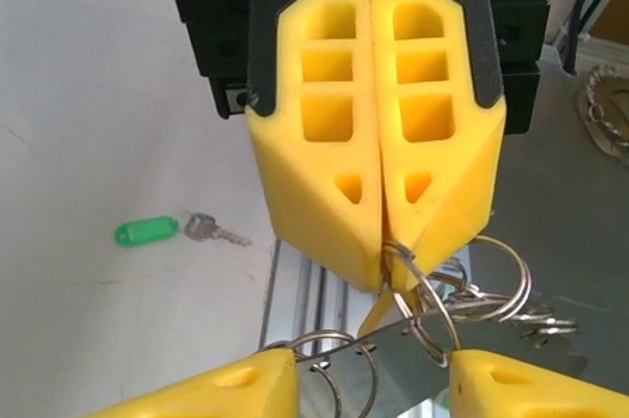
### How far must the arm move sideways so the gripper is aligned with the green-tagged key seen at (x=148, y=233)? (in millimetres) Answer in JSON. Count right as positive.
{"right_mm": -175}

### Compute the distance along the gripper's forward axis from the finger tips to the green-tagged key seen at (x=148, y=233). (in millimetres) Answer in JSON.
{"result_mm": 298}

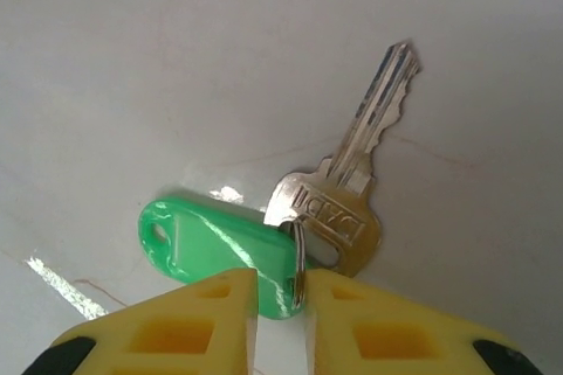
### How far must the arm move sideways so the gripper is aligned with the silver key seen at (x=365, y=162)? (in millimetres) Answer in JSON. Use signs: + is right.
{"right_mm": 17}

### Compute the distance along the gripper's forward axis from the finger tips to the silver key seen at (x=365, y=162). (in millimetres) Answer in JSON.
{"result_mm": 12}

